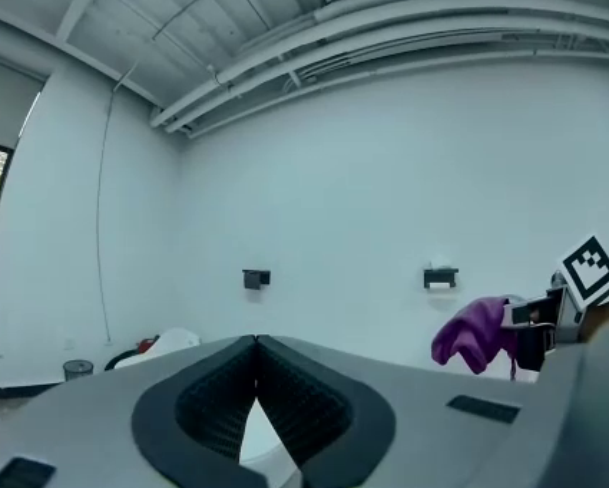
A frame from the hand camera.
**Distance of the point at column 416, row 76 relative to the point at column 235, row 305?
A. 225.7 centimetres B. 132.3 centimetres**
A.

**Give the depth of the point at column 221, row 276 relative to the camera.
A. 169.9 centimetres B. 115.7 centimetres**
A.

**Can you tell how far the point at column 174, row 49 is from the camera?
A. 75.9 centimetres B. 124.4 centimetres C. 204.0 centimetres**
B.

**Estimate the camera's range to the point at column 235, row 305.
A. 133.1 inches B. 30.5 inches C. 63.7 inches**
C.

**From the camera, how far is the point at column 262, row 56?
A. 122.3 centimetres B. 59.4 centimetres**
A.

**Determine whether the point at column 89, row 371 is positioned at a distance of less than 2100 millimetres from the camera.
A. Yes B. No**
A.

